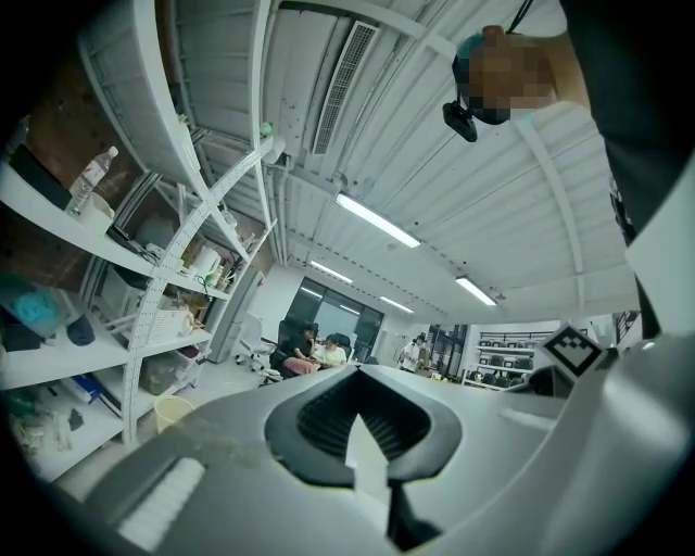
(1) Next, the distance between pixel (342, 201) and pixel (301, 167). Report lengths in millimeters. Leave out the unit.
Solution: 869
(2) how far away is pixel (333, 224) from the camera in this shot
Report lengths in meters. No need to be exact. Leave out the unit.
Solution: 2.85
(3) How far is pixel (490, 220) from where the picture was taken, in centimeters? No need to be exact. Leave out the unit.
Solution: 159
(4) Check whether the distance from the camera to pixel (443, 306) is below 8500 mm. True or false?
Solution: True.
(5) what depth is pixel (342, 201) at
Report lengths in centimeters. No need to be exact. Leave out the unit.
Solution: 173
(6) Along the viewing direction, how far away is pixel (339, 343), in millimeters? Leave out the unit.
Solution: 2577
